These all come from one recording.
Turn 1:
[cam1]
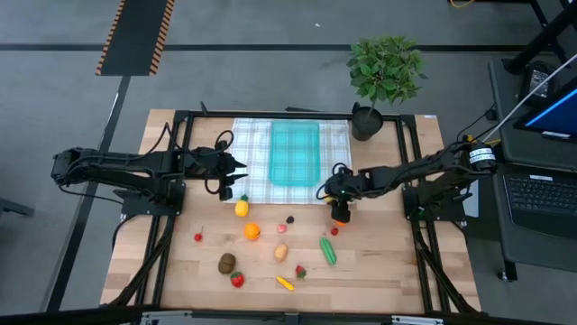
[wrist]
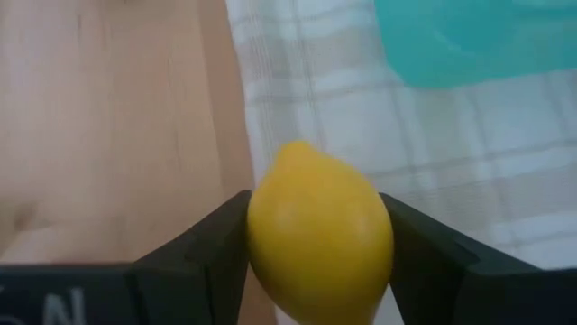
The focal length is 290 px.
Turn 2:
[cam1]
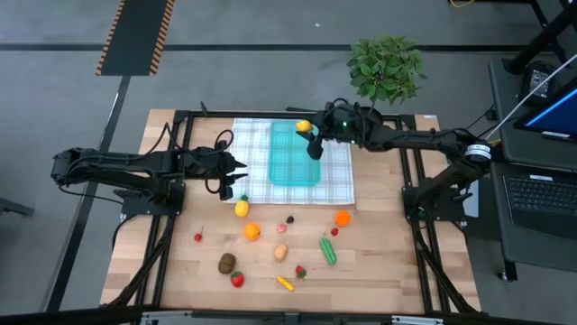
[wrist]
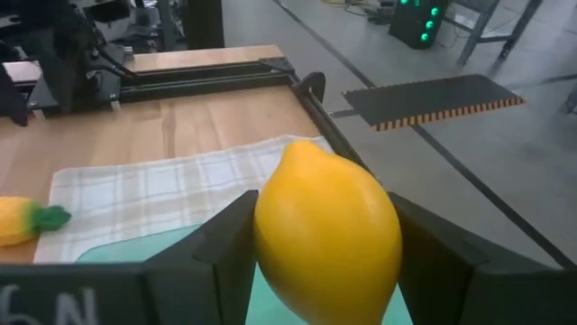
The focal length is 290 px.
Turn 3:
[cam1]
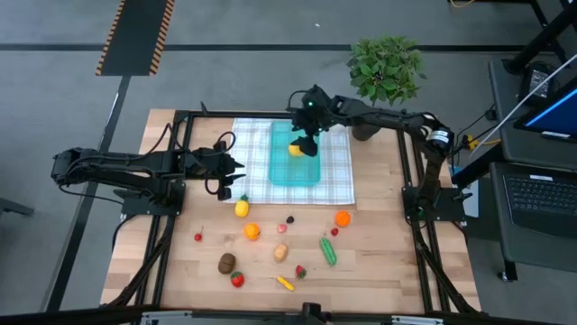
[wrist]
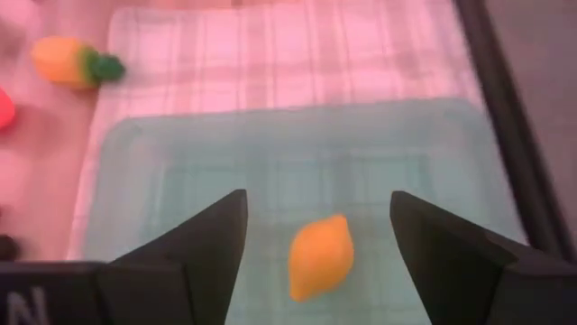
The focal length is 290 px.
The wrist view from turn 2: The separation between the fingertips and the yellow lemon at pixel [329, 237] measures thirty-six millimetres.
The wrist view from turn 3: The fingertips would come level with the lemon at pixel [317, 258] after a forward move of sixty-six millimetres.
